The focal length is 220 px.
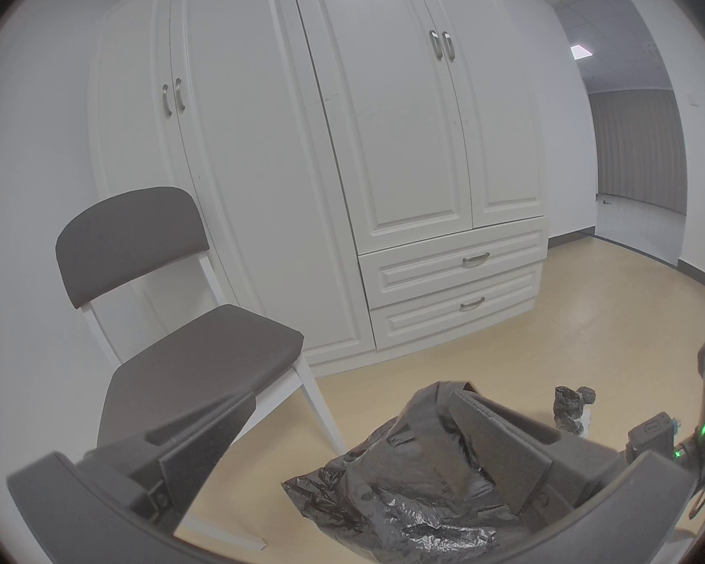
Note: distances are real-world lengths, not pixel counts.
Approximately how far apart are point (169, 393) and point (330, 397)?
0.564 meters

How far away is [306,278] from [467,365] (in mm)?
640

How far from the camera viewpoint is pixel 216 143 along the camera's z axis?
18.06 inches

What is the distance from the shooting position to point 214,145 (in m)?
0.459

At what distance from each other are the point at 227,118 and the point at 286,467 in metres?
0.980

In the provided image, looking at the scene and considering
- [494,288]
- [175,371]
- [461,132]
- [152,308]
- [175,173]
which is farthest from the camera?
[494,288]

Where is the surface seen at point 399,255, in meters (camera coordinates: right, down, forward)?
(0.142, -0.080, 0.645)

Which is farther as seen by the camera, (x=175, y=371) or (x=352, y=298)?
(x=352, y=298)

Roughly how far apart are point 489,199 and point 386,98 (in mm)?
450

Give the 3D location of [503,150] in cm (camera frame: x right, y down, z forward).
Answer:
(50.4, -44.2, 56.6)

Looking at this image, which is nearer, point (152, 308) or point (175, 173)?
point (175, 173)

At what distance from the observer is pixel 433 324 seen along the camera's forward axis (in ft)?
2.534

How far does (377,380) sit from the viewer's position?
0.741 meters

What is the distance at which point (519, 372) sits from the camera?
0.593 m

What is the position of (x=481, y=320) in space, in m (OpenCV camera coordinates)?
(0.540, 0.157, 0.815)

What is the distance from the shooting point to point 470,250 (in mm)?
669

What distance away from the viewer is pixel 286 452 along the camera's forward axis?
526mm

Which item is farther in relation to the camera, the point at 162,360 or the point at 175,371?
the point at 162,360

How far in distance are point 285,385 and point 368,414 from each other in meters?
0.414

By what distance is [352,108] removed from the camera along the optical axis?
481mm

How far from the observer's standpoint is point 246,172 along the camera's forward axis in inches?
19.81

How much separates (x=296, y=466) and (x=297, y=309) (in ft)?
1.562

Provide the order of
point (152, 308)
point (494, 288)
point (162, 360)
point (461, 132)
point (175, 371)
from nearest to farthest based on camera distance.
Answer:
point (175, 371) < point (162, 360) < point (461, 132) < point (152, 308) < point (494, 288)
